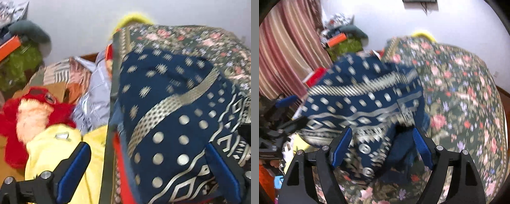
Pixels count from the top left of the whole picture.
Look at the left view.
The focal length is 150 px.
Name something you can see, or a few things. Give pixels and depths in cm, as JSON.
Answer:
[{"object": "flowery blanket", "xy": [233, 59], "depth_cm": 44.9}, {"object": "red fluffy toy", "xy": [24, 116], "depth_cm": 38.4}, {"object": "yellow shirt", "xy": [47, 153], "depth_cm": 30.8}]

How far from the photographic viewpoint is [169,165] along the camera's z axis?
9.9 cm

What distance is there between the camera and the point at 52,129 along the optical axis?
1.290 ft

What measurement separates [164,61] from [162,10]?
1.286 m

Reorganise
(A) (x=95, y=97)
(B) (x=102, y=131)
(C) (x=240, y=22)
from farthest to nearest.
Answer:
1. (C) (x=240, y=22)
2. (A) (x=95, y=97)
3. (B) (x=102, y=131)

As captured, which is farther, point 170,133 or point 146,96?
point 146,96

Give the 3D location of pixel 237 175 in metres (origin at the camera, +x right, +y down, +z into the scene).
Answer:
(0.060, 0.042, 0.058)

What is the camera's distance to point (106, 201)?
0.223 metres

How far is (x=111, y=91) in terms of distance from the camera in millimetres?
467

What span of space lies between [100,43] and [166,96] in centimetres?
142.8

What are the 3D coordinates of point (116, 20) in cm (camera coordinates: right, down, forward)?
(-10.7, -74.8, 124.8)

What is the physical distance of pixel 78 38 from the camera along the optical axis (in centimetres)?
136.4

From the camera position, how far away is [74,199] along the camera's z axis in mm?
222

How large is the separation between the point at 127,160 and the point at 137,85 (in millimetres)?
99

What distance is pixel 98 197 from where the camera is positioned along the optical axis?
22.7cm

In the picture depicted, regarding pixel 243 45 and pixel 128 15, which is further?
pixel 128 15

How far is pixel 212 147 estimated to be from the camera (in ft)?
0.296

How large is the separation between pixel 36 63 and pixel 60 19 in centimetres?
49.1
